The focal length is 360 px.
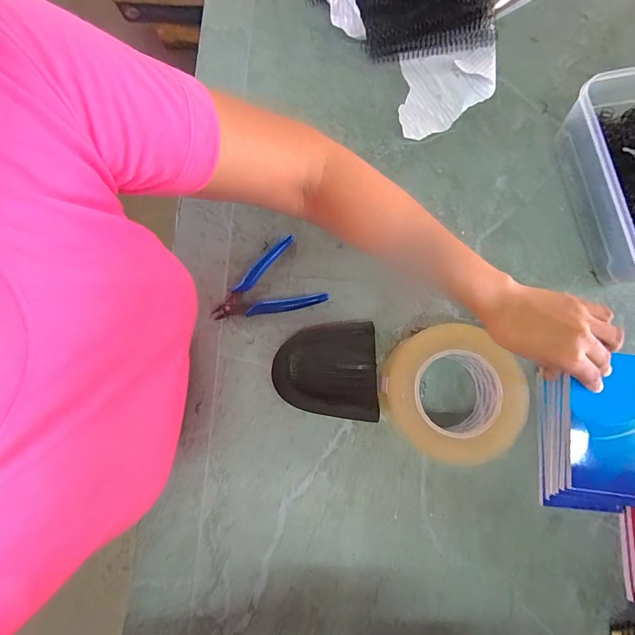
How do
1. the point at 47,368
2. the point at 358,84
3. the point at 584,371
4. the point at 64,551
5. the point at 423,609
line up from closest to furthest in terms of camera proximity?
the point at 47,368
the point at 64,551
the point at 584,371
the point at 423,609
the point at 358,84

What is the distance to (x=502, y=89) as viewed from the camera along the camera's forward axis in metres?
0.462

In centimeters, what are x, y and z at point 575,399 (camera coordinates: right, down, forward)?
(24.8, 7.9, 35.1)

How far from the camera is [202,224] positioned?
424 mm

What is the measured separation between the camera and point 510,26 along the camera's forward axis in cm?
47.5

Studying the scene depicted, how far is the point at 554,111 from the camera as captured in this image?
458 millimetres

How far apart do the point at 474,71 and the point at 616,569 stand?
574 millimetres

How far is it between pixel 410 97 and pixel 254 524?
0.528 metres

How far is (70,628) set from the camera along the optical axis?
1.215 m

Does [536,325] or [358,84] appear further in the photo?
[358,84]

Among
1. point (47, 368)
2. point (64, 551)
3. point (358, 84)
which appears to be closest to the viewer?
point (47, 368)

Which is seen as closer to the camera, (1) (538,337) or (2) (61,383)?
(2) (61,383)

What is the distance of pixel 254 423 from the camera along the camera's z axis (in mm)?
386

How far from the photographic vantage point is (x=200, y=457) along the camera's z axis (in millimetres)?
377

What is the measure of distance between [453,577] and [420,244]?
0.323m

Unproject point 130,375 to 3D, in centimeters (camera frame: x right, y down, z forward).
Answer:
(-11.9, 3.7, 23.3)

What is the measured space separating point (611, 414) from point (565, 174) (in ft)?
0.902

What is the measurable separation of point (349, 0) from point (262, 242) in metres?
0.296

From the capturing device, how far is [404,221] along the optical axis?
31.1cm

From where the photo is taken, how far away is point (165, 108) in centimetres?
21.0

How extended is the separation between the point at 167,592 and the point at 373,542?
20.7 cm

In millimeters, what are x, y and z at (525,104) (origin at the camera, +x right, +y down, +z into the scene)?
(262, -269, 459)

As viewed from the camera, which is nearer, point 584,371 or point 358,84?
point 584,371
